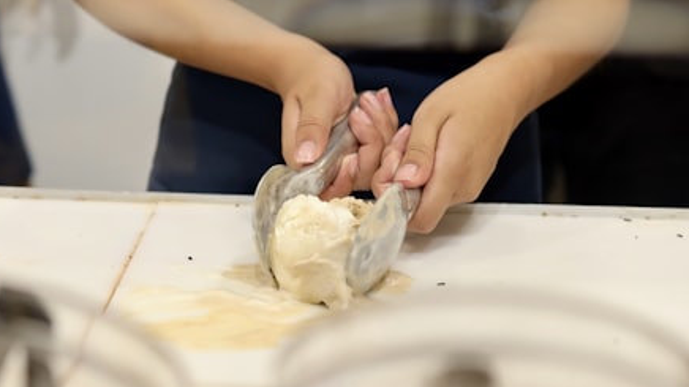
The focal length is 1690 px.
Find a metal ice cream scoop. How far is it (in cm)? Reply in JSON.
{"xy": [372, 225], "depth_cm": 117.5}
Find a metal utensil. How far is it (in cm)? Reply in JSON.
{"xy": [299, 184], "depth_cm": 122.3}
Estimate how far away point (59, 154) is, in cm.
262.2
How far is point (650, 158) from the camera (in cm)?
241.9
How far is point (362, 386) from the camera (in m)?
0.76
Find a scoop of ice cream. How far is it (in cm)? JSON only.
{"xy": [315, 248], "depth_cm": 115.2}
